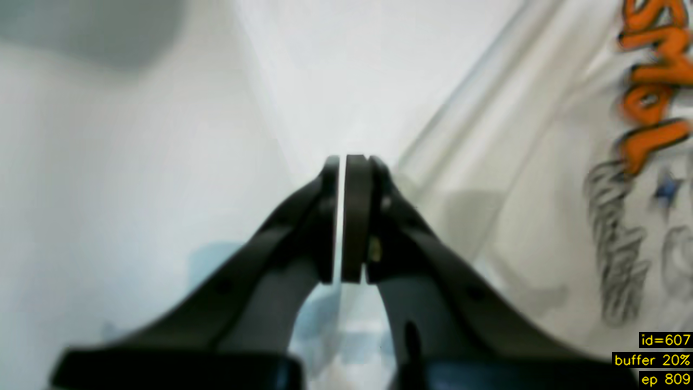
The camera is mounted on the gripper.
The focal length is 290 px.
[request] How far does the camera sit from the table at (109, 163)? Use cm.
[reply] approx. 17.6cm
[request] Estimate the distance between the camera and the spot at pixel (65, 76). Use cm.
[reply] approx. 17.3cm
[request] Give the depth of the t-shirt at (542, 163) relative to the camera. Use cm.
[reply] approx. 19.0cm
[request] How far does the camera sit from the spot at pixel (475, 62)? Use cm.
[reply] approx. 17.6cm
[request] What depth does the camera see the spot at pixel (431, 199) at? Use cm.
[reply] approx. 18.0cm
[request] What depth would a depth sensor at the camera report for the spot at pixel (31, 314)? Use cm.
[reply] approx. 18.1cm
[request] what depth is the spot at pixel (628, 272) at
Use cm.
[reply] approx. 19.3cm
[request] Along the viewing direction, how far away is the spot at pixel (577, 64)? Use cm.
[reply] approx. 18.5cm
